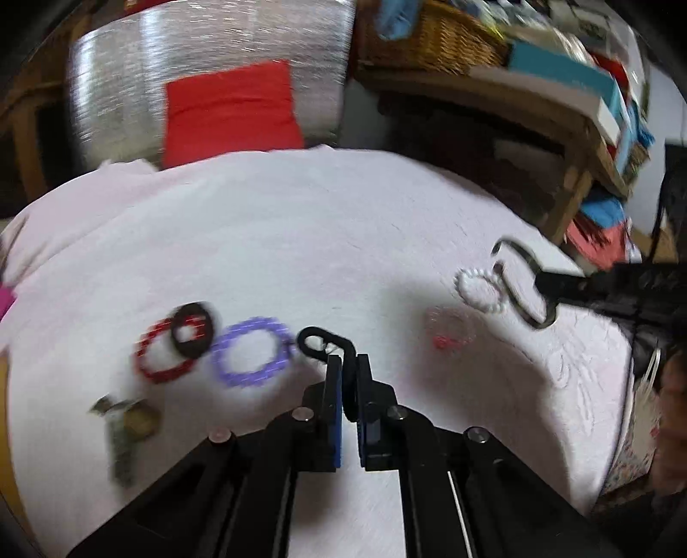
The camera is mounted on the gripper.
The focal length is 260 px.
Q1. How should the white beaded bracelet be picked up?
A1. Gently, without pulling on the beads.

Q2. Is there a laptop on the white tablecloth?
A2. No, there isn't.

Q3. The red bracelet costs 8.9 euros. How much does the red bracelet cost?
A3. 8.9 euros

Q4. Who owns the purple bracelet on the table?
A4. I can't tell from the photo who owns it.

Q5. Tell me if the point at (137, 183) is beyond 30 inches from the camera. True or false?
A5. False.

